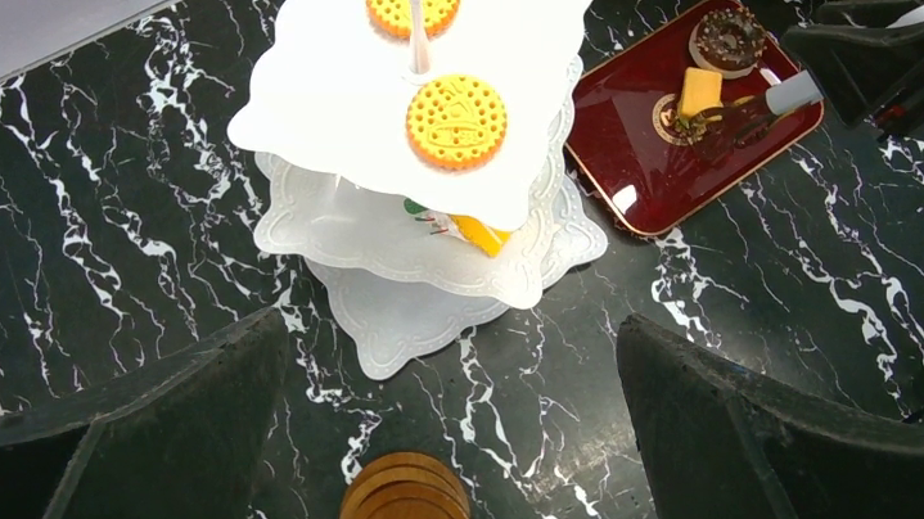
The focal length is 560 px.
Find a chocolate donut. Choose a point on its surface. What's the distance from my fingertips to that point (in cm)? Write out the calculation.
Where the fingertips would meet: at (449, 318), depth ≈ 14.9 cm
Chocolate donut: at (728, 34), depth ≈ 53.8 cm
Ahead = object depth - fingertip depth = 53.8 - 14.9 = 38.9 cm
Right of the fingertips ≈ 26.5 cm
Down from the fingertips ≈ -23.1 cm
Total distance = √(ahead² + right² + down²) = √(38.9² + 26.5² + (-23.1)²) = 52.4 cm
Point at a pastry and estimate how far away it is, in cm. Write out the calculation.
Location: (455, 123)
Opposite edges: (406, 122), (506, 122)
Apparent size = 506 - 406 = 100 px
Real size ≈ 4.7 cm
Depth = focal length · real size / apparent size = 560 · 4.7 / 100 = 26.3 cm
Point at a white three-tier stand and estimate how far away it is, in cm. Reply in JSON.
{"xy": [372, 237], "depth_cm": 37.1}
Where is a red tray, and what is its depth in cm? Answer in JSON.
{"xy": [656, 181], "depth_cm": 53.3}
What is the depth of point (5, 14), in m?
0.521
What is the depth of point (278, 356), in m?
0.142
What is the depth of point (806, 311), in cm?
51.4
